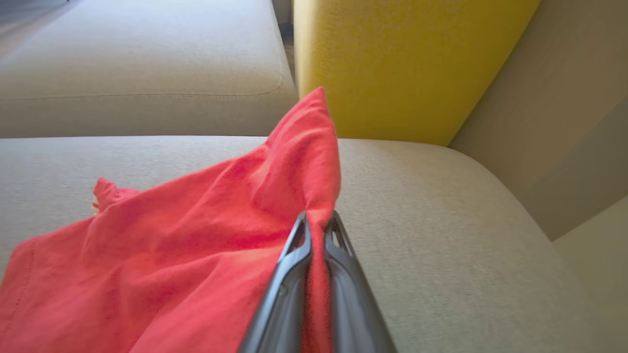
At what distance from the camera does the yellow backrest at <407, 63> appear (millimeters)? Approximately 355mm.
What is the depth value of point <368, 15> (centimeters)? 32.6cm.
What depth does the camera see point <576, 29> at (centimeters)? 30.4cm or so.
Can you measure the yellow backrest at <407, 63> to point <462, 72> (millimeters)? roughly 86mm
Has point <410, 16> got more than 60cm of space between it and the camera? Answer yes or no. no
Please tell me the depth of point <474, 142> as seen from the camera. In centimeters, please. Point <474, 142> sits about 46.7cm away.
